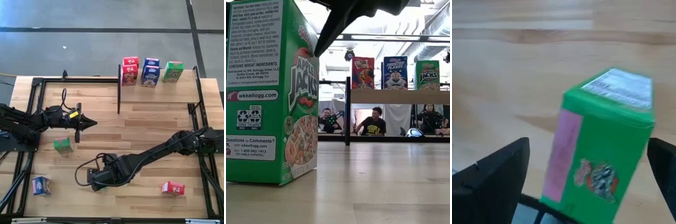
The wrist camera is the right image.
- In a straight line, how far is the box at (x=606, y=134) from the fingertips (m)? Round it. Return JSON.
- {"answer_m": 0.02}
